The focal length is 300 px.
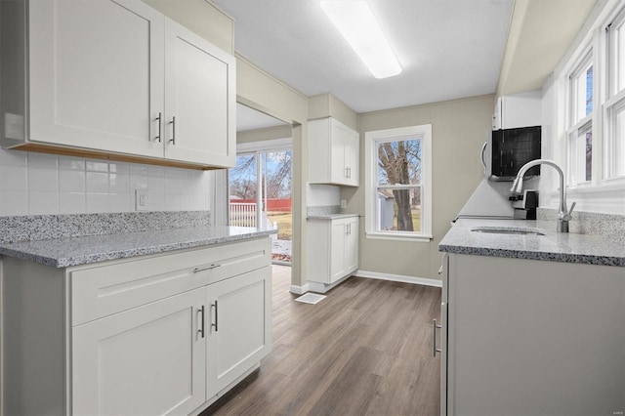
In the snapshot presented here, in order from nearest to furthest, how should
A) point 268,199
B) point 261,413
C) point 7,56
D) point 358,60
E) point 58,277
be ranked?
point 58,277 → point 7,56 → point 261,413 → point 358,60 → point 268,199

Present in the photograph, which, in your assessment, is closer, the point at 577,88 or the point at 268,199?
the point at 577,88

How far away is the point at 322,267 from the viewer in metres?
3.72

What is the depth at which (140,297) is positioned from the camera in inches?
48.0

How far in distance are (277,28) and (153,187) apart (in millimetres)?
1503

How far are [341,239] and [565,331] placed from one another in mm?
3024

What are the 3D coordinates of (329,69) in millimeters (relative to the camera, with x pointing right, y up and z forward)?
(172, 1388, 3027)

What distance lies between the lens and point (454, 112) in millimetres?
3922

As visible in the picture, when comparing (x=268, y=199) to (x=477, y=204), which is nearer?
(x=477, y=204)

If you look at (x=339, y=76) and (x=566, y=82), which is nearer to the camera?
(x=566, y=82)

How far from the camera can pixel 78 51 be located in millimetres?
1283

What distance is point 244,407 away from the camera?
1.63 m

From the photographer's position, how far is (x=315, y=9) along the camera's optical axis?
2061 millimetres

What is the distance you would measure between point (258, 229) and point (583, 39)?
89.9 inches

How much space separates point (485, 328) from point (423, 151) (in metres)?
3.42

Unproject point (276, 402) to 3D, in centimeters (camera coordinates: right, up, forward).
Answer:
(-20, -108, 167)

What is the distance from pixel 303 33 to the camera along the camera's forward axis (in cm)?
238

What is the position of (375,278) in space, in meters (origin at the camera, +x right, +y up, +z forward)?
(0.91, -1.03, 4.37)

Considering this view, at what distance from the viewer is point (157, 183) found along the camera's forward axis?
76.0 inches

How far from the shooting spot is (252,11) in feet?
6.93

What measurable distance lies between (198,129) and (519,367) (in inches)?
74.9

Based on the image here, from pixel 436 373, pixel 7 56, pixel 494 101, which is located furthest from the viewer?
pixel 494 101

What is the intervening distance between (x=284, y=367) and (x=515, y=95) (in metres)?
3.12
